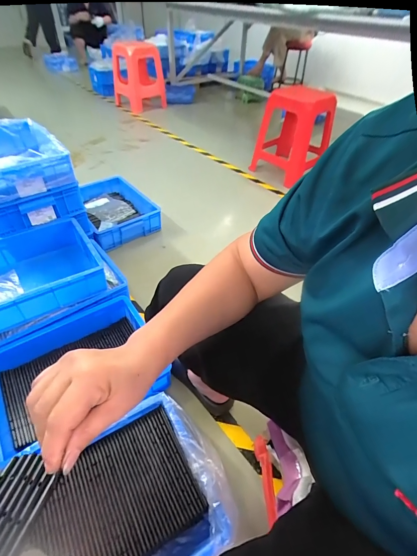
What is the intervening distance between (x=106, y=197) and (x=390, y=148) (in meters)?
1.55

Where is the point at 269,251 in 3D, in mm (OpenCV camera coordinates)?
(70, -31, 339)

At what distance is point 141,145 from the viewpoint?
242.8 cm

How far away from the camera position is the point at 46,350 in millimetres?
868

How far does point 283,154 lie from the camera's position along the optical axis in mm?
1882

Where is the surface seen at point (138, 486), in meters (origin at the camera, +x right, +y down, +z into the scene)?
(-0.141, 0.424, 0.591)

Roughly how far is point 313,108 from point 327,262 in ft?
4.85

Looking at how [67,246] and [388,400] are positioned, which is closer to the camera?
[388,400]

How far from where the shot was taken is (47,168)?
0.97 metres

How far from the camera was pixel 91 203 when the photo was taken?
4.953 ft

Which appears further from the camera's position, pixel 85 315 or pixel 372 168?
pixel 85 315

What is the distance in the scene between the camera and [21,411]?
2.448 feet

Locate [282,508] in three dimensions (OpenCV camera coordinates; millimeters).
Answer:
(119, 371, 469)

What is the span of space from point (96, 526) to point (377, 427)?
598mm

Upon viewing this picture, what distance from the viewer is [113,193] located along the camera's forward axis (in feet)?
5.28

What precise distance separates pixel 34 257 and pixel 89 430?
97.1cm

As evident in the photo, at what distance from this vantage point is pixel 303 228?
0.941ft

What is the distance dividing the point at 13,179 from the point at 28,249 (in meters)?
0.24

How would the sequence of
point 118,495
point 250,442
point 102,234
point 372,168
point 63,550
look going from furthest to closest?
point 102,234, point 250,442, point 118,495, point 63,550, point 372,168

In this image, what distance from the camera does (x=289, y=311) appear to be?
0.45 metres

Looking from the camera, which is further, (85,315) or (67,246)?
(67,246)

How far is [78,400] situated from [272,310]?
0.31m

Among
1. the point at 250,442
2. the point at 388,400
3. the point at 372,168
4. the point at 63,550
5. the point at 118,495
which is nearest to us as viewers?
the point at 388,400
